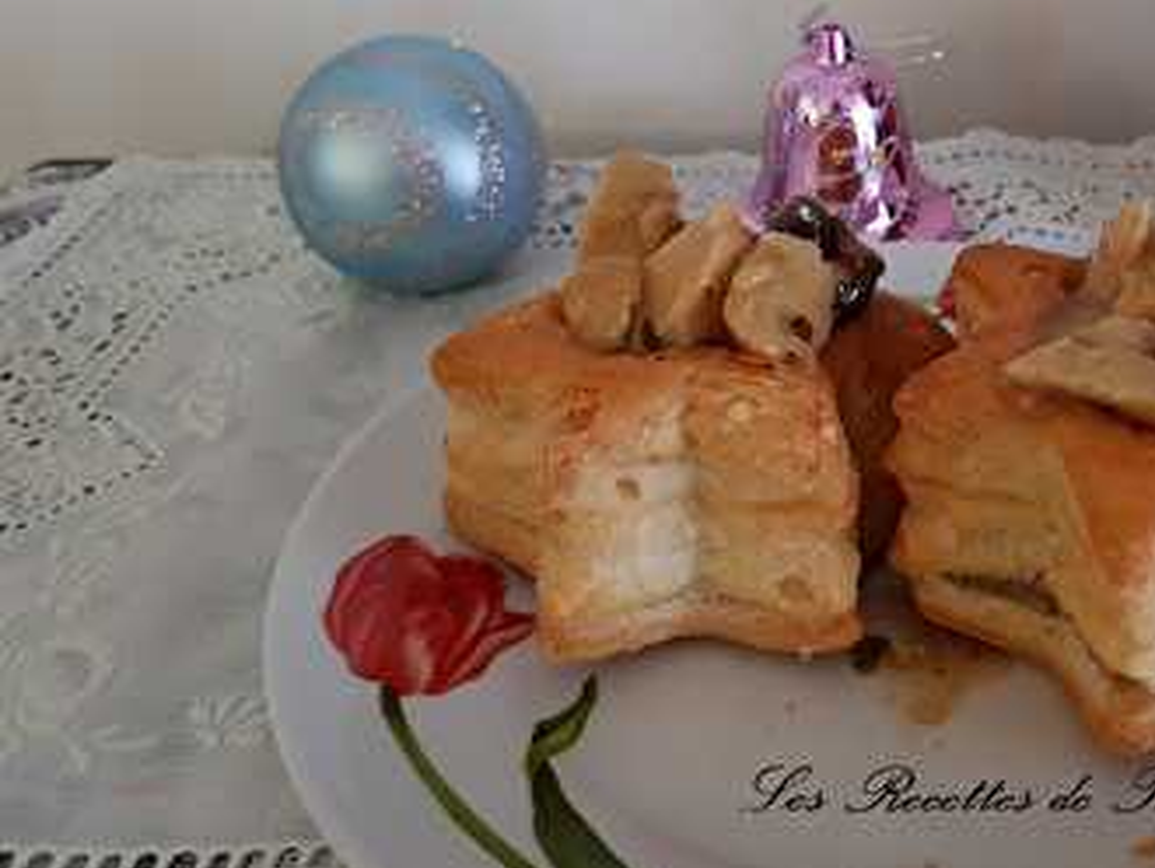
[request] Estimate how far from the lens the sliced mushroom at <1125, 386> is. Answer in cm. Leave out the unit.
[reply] 36.9
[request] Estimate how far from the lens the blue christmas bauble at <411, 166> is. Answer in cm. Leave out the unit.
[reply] 50.6
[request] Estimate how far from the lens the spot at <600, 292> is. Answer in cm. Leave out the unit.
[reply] 40.1
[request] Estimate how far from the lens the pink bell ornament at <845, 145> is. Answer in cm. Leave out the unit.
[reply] 53.5
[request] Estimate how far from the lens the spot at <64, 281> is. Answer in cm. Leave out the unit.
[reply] 54.1
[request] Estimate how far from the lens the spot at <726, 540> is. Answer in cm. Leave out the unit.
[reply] 39.8
